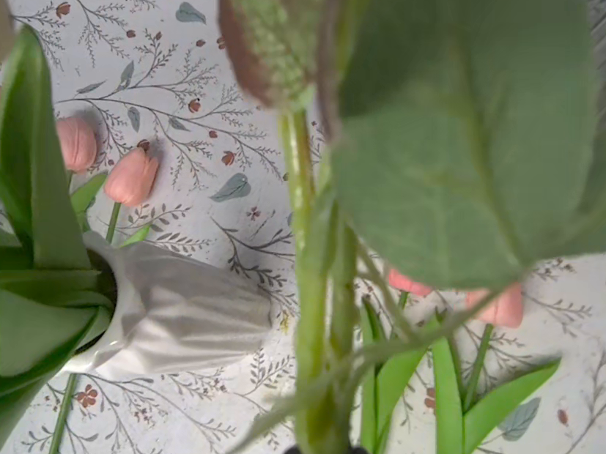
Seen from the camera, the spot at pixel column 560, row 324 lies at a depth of 32.1 centimeters.
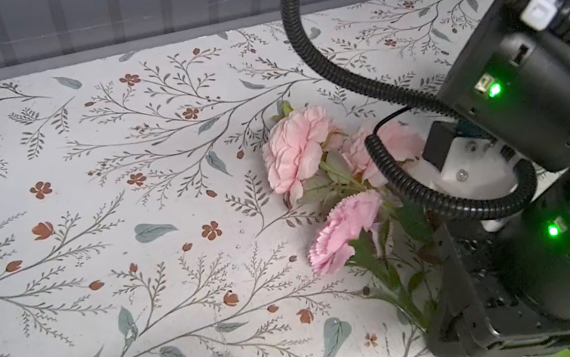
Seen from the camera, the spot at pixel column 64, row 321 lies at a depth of 31.1 centimeters.
